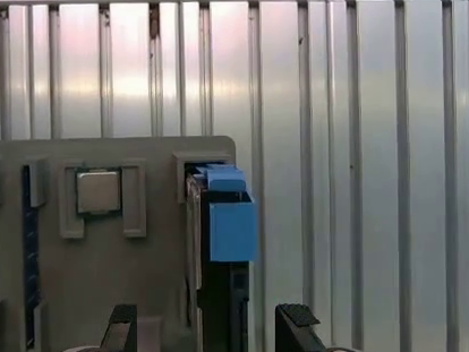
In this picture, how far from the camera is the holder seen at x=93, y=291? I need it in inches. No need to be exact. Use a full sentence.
The range from the camera to the holder seen at x=93, y=291 is 14 in.
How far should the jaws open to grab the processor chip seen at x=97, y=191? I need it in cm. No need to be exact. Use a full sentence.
Side to side, the width of the processor chip seen at x=97, y=191 is about 3 cm.
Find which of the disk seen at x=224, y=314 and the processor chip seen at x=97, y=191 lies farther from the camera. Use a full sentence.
Between the disk seen at x=224, y=314 and the processor chip seen at x=97, y=191, the one lying at greater depth is the processor chip.
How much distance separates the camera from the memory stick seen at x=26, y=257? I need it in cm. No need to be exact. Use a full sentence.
The depth of the memory stick seen at x=26, y=257 is 33 cm.
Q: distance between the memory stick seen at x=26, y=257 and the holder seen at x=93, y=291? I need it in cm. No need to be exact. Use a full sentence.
Measured point to point, the memory stick seen at x=26, y=257 and the holder seen at x=93, y=291 are 6 cm apart.
